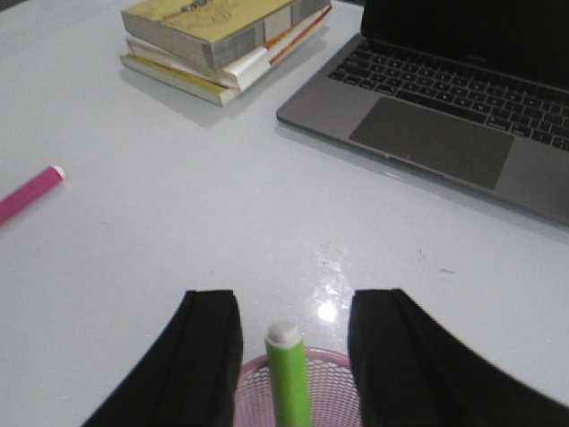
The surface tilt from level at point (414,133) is 2 deg.
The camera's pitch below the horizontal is 46 deg.
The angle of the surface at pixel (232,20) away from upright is 89 deg.
